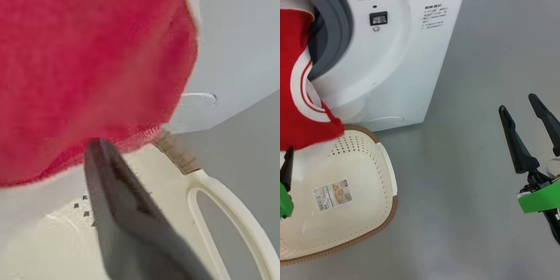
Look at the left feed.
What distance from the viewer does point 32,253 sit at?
0.36 metres

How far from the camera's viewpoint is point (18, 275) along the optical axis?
13.93 inches

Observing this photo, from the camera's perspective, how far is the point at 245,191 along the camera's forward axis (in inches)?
19.30

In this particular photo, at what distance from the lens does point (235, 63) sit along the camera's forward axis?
333mm

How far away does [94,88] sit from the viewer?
135 mm
